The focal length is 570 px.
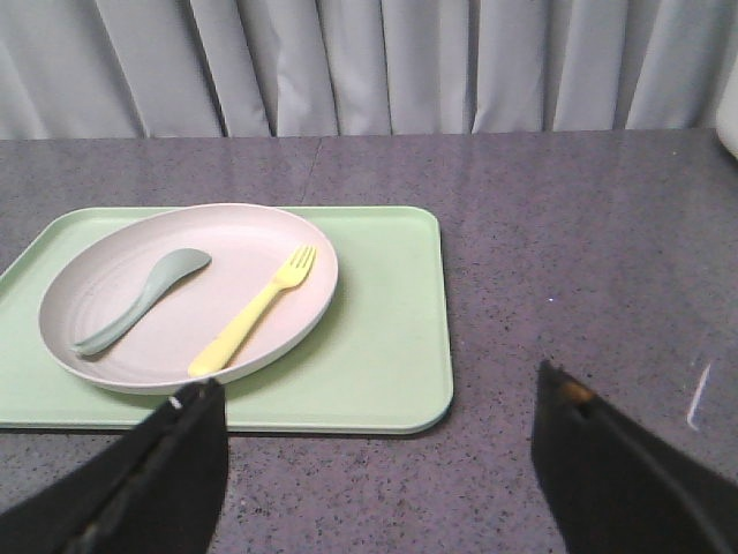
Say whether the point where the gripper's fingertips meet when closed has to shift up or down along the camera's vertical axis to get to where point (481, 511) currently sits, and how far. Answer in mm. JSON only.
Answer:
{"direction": "down", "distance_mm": 103}

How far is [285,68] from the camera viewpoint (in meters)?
0.696

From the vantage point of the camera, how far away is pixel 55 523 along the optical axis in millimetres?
68

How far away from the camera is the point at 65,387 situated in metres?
0.394

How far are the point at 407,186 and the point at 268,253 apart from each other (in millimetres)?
184

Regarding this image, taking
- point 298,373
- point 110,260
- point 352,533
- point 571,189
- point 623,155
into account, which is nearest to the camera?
point 352,533

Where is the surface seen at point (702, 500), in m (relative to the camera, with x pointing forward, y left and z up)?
(0.069, -0.041, -0.029)

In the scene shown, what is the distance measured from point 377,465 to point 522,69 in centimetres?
51.8

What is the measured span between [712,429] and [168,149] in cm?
63.3

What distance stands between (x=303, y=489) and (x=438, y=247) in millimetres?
246

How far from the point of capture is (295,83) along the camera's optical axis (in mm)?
703

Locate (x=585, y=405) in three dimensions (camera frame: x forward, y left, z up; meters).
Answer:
(0.096, -0.037, -0.024)

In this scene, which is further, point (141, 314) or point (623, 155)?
point (623, 155)

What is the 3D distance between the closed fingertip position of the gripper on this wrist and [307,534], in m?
0.222

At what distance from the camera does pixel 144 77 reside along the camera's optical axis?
0.708 m

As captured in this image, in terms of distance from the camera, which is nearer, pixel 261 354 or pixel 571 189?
pixel 261 354

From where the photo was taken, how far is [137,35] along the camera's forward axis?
676 mm

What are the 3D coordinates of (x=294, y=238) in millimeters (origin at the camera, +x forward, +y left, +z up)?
(502, 63, 22)

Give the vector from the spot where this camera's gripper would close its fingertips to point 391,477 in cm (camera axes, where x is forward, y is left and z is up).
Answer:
(21.3, -1.2, -9.1)

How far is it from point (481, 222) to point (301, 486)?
31.3 cm

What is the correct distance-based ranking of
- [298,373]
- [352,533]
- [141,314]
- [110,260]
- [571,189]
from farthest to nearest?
[571,189], [110,260], [141,314], [298,373], [352,533]

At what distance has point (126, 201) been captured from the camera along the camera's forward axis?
0.608 m

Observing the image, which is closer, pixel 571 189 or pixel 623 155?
pixel 571 189

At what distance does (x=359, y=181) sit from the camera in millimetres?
624

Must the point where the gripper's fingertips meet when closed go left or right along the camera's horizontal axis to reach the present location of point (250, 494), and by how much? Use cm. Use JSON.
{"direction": "left", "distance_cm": 6.8}

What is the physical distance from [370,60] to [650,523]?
26.45 inches

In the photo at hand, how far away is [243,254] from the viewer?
1.655 feet
